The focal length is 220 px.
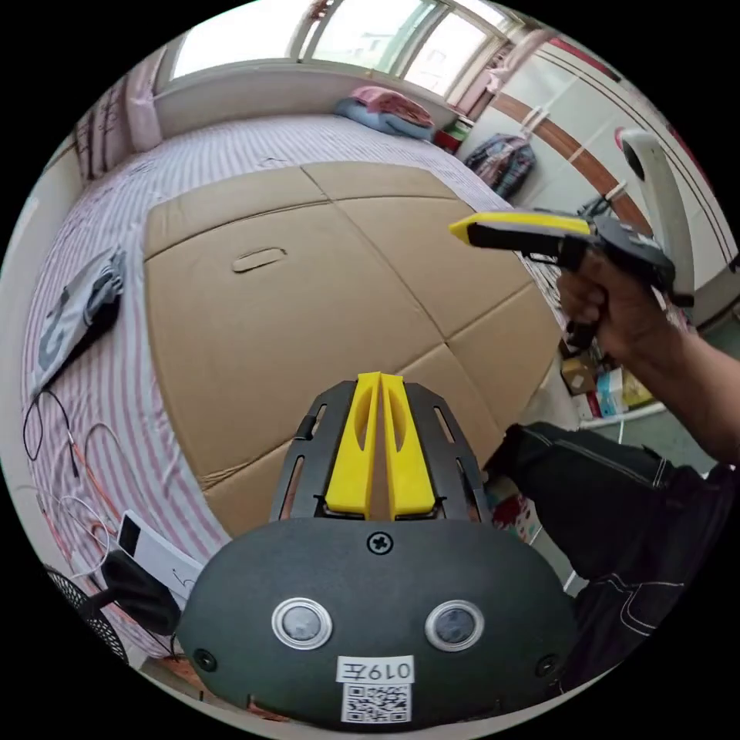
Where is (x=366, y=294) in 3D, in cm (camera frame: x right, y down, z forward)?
(-1.9, -19.2, 49.5)

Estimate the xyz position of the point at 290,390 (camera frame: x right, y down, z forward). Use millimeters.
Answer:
(-152, 28, 373)

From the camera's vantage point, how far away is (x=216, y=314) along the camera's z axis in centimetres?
36.2

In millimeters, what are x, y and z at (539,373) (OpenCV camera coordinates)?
(607, -6, 659)

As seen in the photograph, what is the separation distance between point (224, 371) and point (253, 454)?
15.7 centimetres

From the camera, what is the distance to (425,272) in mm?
587

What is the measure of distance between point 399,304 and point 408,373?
17.8 centimetres

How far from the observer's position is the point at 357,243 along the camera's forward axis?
54.2 centimetres

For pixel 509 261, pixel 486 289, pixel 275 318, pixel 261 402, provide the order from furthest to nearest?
1. pixel 509 261
2. pixel 486 289
3. pixel 275 318
4. pixel 261 402

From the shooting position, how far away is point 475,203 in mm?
1003

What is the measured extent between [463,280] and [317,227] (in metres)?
0.481

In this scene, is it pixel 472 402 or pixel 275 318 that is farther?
pixel 472 402

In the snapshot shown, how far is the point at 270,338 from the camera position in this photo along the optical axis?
38.9 cm

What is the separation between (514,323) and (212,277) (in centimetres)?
91.8

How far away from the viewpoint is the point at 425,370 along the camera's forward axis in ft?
1.581

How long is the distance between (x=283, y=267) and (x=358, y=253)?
204mm

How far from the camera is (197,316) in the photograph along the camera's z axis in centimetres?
34.6

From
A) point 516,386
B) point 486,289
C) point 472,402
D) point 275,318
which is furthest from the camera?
point 486,289

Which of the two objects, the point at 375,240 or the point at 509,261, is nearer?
the point at 375,240

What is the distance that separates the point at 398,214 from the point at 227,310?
65.4 cm

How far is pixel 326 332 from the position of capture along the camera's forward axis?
0.431m

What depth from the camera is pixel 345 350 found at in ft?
1.422
